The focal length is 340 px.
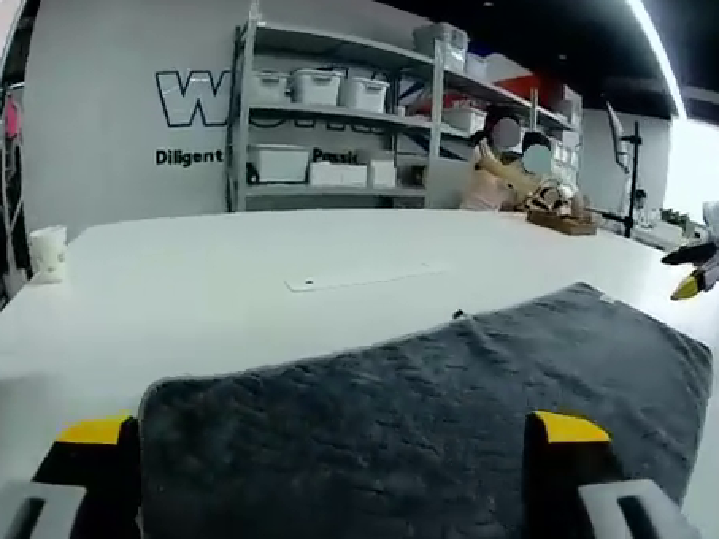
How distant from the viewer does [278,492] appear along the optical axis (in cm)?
15.8

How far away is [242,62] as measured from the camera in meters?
2.050

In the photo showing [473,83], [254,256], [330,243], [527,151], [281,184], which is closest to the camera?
[254,256]

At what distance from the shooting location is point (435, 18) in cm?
284.2

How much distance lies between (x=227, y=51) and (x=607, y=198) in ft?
18.451

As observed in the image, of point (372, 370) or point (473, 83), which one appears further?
point (473, 83)

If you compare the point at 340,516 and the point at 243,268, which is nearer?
the point at 340,516

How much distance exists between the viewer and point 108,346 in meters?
0.265

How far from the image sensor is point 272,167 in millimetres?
2230

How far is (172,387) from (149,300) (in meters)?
0.199

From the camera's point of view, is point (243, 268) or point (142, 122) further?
point (142, 122)

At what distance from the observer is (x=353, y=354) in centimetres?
30.8

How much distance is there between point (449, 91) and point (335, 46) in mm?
1545

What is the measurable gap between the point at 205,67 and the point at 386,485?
278.8cm

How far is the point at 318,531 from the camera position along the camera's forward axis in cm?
13.7

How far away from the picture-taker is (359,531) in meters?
0.140

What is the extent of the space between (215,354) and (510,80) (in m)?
4.929

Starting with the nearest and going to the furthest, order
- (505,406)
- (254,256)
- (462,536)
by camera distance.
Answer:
(462,536), (505,406), (254,256)

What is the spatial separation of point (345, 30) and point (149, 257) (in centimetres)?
290.7

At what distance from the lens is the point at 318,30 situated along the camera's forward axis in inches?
72.92

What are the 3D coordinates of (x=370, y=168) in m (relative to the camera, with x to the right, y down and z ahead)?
(0.101, -0.833, 2.696)

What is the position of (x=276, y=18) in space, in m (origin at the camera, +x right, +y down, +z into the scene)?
(-0.632, -2.114, 2.165)

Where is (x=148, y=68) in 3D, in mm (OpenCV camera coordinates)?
(-1535, -1528, 1806)
